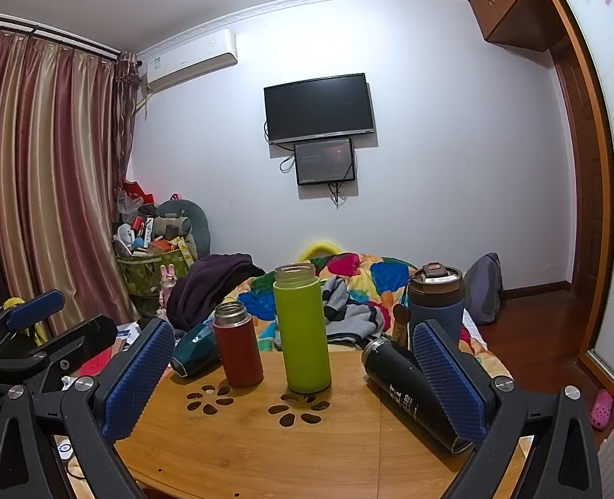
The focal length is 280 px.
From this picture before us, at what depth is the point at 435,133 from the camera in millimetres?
1727

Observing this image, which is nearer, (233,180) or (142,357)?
(142,357)

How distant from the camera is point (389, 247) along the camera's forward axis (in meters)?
1.957

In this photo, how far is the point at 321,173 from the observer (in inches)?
73.93

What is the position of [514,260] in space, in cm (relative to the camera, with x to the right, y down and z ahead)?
(160.8, 9.4, 177.3)

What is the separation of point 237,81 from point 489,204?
6.888 feet

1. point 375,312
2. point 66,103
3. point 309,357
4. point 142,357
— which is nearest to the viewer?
point 142,357

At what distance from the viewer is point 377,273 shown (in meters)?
1.089

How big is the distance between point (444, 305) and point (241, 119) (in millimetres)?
2045

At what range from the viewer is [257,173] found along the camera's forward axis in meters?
2.020

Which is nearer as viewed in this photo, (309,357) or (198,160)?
(309,357)

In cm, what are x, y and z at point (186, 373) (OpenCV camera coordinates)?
(-19.3, 20.3, 40.3)

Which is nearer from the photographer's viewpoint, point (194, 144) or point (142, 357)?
point (142, 357)

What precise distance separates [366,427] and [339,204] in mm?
1765

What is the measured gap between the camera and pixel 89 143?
1.594 m

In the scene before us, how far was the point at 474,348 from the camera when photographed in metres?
0.622

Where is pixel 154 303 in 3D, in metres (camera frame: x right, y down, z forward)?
(-1.129, 0.413, 1.882)

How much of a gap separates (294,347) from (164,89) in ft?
8.445

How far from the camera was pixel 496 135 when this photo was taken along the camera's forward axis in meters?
1.629

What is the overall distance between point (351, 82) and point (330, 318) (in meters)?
1.626

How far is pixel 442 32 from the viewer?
1.527 meters

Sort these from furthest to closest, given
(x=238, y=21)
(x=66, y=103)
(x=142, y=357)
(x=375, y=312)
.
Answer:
(x=238, y=21)
(x=66, y=103)
(x=375, y=312)
(x=142, y=357)

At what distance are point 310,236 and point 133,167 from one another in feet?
5.665
